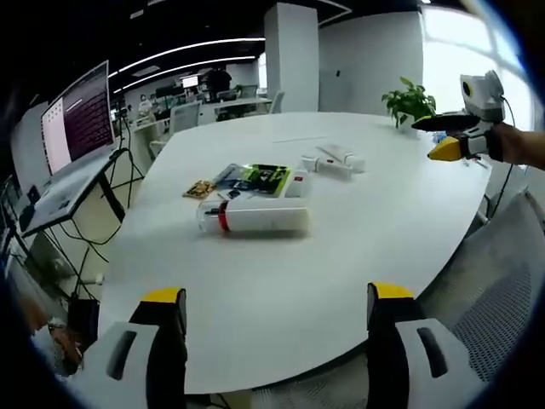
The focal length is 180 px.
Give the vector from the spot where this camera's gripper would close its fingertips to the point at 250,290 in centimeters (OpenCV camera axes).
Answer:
(-2.8, 5.0, 6.8)

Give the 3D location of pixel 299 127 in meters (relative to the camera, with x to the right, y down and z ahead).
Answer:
(0.103, -0.352, 0.766)

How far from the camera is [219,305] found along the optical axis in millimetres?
176

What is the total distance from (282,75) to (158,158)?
2.79 meters

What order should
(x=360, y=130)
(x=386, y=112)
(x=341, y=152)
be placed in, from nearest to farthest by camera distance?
(x=341, y=152), (x=360, y=130), (x=386, y=112)

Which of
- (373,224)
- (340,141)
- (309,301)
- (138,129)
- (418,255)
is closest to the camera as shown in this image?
(309,301)

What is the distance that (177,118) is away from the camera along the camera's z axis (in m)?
1.38

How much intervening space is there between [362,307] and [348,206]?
0.609 ft

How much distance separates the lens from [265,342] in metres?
0.14

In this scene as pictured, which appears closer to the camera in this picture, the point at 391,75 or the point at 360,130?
the point at 360,130

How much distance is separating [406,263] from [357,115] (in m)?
1.31

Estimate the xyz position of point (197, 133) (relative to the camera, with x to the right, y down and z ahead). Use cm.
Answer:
(-40.7, -36.6, 81.2)

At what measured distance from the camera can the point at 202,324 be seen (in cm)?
15.5

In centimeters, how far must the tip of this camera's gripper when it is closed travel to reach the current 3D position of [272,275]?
9.2

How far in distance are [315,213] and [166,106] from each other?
589.7cm

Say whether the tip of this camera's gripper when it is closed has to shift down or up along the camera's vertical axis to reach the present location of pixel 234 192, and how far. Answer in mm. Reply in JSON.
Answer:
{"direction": "up", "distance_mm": 76}

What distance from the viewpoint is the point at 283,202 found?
10.17 inches

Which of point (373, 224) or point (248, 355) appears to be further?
point (373, 224)

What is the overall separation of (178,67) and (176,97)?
1.06 metres

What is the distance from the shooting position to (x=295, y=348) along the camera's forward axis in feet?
0.45

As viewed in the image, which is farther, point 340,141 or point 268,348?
point 340,141

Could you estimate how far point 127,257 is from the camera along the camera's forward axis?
219 mm

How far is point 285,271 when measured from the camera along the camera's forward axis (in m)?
0.21

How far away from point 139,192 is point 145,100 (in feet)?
19.53

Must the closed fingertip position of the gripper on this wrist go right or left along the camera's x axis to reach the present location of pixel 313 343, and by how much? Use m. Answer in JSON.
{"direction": "right", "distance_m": 0.040}

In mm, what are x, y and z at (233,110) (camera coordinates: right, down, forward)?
(-837, -1840, 3118)

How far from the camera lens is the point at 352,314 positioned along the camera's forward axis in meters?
0.16
